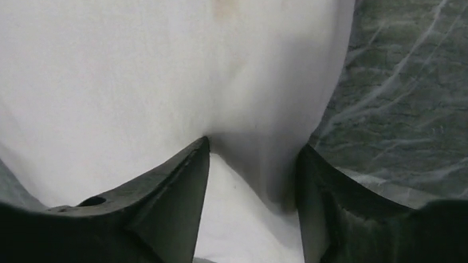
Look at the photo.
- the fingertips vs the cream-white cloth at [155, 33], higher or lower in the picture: lower
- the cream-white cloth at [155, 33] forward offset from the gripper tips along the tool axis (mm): 22
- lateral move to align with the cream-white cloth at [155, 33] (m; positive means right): -0.038
